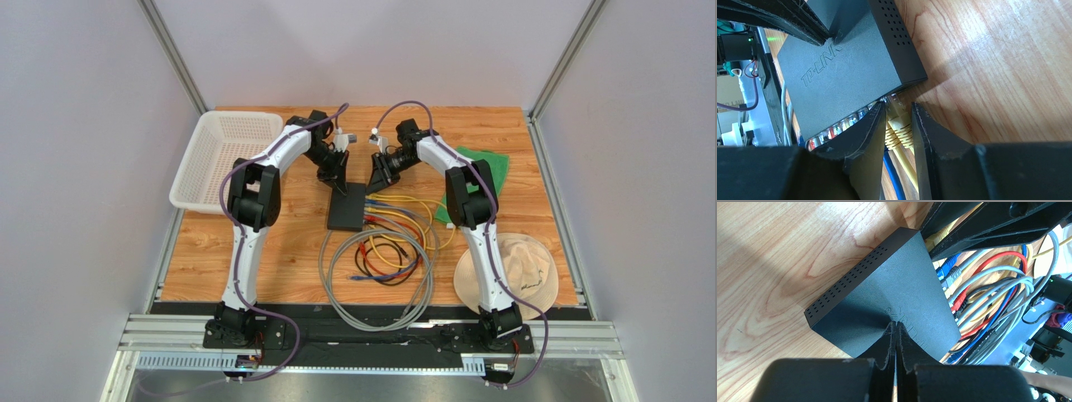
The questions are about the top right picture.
my fingertips and the yellow plug located at x=898, y=126, less than 0.031 metres apart?
Yes.
